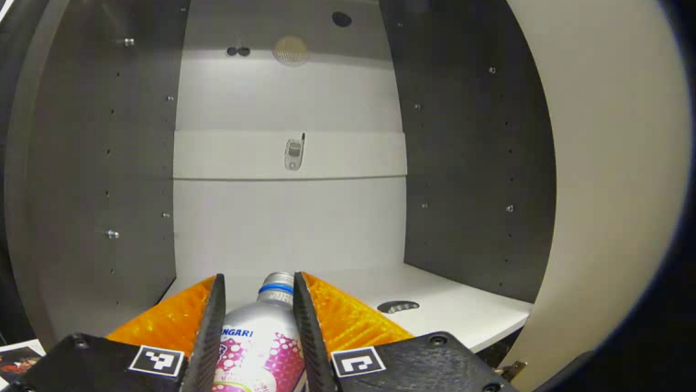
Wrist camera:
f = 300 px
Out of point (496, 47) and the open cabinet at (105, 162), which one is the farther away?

point (496, 47)

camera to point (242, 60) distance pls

37.6 centimetres

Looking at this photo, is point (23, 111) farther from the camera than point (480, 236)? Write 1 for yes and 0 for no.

0

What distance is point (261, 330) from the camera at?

10.0 centimetres

